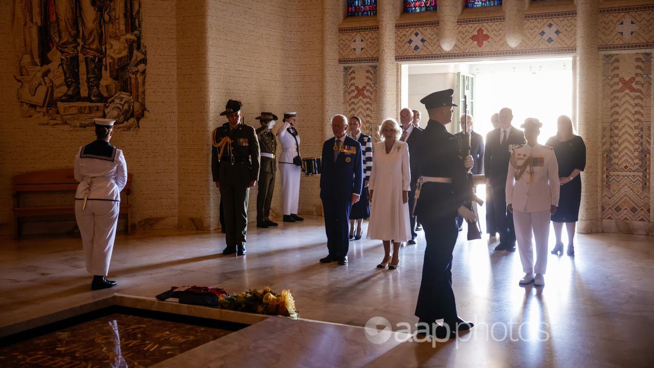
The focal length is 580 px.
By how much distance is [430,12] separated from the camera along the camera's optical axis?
459 inches

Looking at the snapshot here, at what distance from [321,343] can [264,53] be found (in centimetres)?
817

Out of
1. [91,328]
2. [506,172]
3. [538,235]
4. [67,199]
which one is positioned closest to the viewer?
[91,328]

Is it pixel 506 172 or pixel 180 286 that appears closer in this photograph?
pixel 180 286

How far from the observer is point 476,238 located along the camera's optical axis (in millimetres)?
4379

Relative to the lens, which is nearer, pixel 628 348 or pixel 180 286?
pixel 628 348

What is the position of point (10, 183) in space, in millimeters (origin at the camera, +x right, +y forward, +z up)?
(-5312, 9781, 4)

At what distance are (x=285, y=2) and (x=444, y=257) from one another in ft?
28.9

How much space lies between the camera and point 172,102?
10.2 meters

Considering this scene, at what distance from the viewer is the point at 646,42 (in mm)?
9688

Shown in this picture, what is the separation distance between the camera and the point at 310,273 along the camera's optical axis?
682 centimetres

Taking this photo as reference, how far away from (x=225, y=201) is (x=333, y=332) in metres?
3.91

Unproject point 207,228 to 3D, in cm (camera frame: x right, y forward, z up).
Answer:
(-210, 1021, -78)

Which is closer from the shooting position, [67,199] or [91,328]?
[91,328]

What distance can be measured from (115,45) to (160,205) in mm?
2847

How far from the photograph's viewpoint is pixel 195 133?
10.2 meters

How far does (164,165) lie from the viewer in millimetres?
10305

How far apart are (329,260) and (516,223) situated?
7.87 feet

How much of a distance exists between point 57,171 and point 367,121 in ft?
19.3

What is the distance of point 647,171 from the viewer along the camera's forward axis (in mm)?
9875

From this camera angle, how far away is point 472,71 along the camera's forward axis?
50.6ft

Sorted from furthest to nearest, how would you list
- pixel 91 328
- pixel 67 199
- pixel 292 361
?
pixel 67 199 > pixel 91 328 > pixel 292 361

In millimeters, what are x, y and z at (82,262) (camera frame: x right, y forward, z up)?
(-3154, 7504, -1016)
